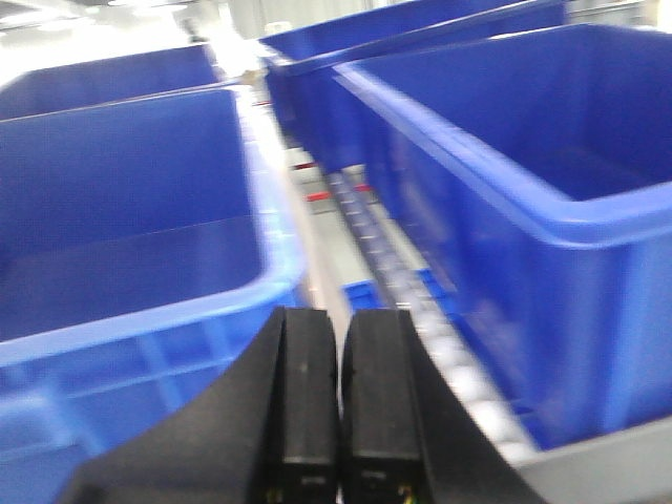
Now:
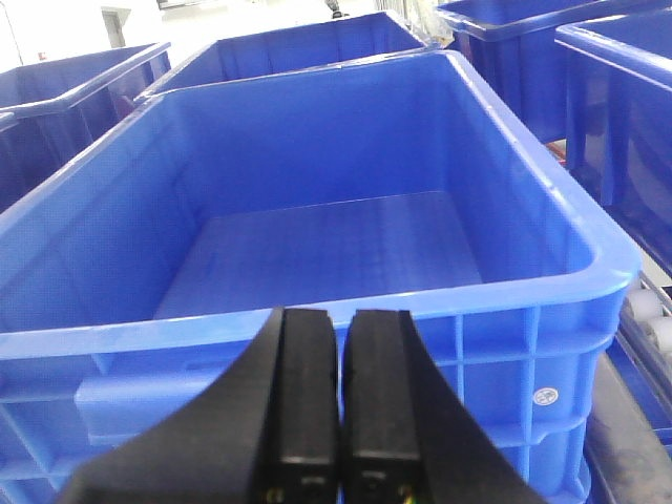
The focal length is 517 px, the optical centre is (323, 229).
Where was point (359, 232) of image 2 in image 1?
[169, 261]
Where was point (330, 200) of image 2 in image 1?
[144, 231]
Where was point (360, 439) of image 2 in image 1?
on the gripper
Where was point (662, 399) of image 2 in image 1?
hidden
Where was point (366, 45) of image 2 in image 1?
[192, 76]
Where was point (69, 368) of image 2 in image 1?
out of view
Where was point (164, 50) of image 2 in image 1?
out of view
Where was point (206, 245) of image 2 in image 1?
[4, 288]
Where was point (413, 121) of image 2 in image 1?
[215, 151]
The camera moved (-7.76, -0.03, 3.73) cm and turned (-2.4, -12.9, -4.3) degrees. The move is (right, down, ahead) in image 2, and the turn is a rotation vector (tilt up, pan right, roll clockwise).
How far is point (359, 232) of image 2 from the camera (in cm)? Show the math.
In image 1: (169, 261)
Lens distortion: small
Corrected for the turn = (169, 261) rotated by (2.4, 12.9, 4.3) degrees = (289, 232)
Parallax in x = 289 - 359 = -70 px
Pixels from centre = 289 - 323 = -34 px
Depth = (focal length * move right - pixels from centre * move ahead) / parallax = (517 * (-7.76) - (-34) * 3.73) / (-70) = (-4011.92 - (-126.82)) / (-70) = -3885.1 / (-70) = 55.5 cm
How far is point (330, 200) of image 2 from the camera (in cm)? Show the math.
In image 1: (144, 231)
Lens distortion: small
Corrected for the turn = (144, 231) rotated by (2.4, 12.9, 4.3) degrees = (268, 201)
Parallax in x = 268 - 330 = -62 px
Pixels from centre = 268 - 323 = -55 px
Depth = (focal length * move right - pixels from centre * move ahead) / parallax = (517 * (-7.76) - (-55) * 3.73) / (-62) = (-4011.92 - (-205.15)) / (-62) = -3806.77 / (-62) = 61.4 cm
